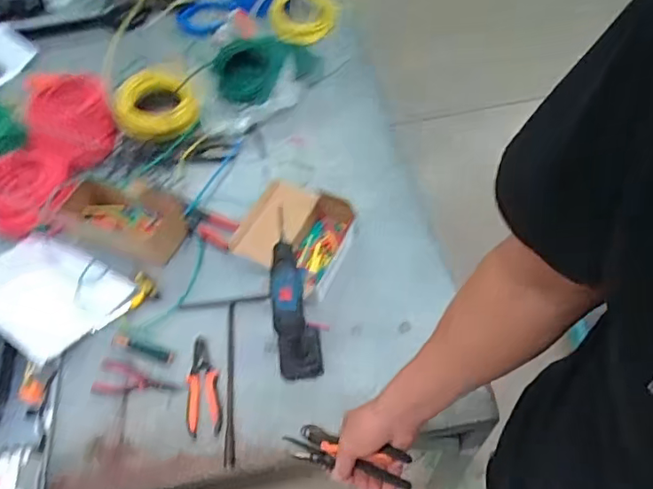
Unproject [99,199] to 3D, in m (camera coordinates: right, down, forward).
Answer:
(-0.457, -0.090, 1.098)

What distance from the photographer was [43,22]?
155.9 centimetres

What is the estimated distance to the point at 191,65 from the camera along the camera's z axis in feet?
4.999

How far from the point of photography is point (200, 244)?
42.06 inches

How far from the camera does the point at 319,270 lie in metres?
0.996

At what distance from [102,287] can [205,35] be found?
0.770m

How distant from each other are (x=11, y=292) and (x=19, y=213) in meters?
0.211

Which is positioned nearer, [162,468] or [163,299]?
[162,468]

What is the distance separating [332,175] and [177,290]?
403 millimetres

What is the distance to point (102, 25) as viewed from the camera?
5.162ft

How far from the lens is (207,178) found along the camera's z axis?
47.07 inches

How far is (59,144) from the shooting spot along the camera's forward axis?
1.163 metres

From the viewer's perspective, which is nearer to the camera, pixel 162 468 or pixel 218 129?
pixel 162 468

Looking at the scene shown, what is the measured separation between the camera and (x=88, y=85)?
1.311m

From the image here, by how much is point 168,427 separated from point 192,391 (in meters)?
0.068

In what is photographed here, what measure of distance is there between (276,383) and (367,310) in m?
0.199

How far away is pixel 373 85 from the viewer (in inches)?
57.44

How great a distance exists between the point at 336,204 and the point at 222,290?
26.8cm

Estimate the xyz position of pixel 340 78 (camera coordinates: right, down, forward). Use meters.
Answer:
(0.035, -0.429, 1.404)

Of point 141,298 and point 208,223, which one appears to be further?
point 208,223

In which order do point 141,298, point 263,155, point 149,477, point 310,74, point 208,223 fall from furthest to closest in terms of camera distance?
1. point 310,74
2. point 263,155
3. point 208,223
4. point 141,298
5. point 149,477

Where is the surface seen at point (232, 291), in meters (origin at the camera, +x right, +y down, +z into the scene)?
(-0.177, 0.089, 1.017)

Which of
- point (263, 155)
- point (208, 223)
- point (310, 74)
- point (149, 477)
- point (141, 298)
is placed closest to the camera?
point (149, 477)
